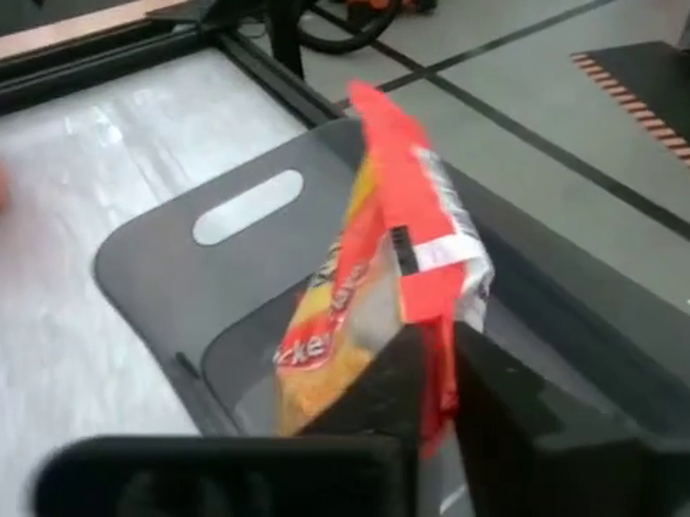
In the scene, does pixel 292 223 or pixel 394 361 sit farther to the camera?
pixel 292 223

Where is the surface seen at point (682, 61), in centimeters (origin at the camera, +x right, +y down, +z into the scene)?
(146.8, -86.2, 189.3)

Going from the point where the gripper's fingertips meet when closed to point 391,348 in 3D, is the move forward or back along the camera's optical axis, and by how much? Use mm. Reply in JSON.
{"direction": "back", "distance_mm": 20}

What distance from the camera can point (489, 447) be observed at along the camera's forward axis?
7.1 centimetres

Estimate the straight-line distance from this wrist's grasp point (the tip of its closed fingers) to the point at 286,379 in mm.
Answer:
54

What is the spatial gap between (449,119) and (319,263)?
1.662 meters

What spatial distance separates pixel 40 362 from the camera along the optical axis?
245 millimetres

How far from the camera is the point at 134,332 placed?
251 millimetres

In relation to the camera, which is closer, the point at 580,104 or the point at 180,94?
the point at 180,94

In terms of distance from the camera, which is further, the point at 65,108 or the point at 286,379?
the point at 65,108

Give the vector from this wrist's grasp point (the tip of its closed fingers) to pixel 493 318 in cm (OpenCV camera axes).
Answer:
(5.6, 1.1, 12.4)

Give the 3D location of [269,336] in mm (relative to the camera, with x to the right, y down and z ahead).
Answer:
(-37, 40, 239)

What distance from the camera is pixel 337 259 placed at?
0.497 ft

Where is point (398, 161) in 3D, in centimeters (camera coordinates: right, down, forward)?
(1.6, -2.8, 13.6)

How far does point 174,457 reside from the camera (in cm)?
3.6

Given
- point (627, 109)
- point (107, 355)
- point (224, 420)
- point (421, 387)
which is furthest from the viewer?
point (627, 109)

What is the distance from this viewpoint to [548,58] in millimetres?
2023

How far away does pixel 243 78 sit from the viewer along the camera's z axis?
0.418 m

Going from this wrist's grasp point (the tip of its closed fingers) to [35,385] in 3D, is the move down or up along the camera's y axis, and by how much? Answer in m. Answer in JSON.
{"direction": "down", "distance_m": 0.042}

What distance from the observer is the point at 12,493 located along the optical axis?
20.4 centimetres

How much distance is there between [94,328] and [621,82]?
2168mm

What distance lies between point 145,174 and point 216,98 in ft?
0.331

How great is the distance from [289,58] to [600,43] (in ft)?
7.054

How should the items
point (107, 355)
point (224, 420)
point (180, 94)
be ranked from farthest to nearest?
1. point (180, 94)
2. point (107, 355)
3. point (224, 420)

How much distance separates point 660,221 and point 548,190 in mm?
341

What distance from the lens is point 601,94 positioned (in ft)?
5.875

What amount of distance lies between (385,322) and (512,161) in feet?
5.282
